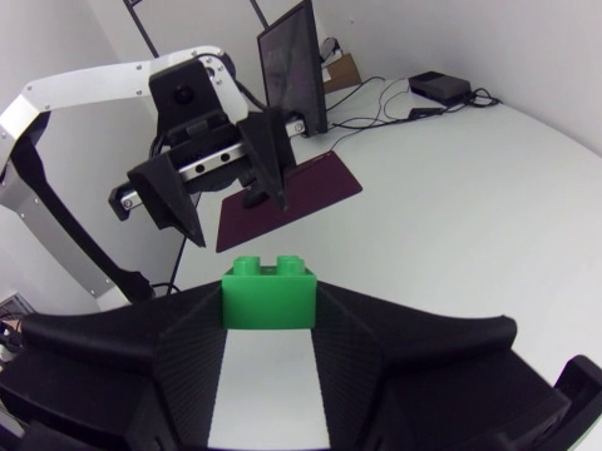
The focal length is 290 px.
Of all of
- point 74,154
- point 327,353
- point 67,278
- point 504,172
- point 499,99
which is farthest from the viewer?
point 74,154

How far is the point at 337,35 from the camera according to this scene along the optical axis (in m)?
1.767

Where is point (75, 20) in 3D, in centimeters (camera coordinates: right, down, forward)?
(-182.9, -170.2, 132.6)

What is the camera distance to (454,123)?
0.650m

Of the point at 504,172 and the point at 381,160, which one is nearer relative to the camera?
the point at 504,172

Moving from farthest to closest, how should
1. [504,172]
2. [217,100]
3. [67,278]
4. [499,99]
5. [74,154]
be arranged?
[74,154]
[67,278]
[499,99]
[504,172]
[217,100]

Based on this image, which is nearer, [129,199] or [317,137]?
[129,199]

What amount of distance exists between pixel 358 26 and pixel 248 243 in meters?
1.505

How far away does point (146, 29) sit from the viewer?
1.867 metres

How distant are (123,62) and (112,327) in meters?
2.951

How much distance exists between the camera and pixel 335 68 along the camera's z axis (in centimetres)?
184.2

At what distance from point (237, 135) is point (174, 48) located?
262.5cm

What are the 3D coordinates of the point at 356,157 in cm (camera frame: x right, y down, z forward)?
(14.6, -17.4, 71.2)

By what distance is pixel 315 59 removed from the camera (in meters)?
0.677

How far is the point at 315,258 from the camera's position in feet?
1.616

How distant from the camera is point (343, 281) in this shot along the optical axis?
0.429 meters

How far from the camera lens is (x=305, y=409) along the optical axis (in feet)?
0.958

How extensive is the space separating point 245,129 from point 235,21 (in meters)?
2.558

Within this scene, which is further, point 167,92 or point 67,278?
point 67,278

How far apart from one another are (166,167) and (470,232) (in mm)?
423

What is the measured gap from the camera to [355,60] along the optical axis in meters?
1.755

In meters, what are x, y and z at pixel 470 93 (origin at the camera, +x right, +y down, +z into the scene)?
(0.528, -0.388, 0.687)

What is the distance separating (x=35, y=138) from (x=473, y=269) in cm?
59.4
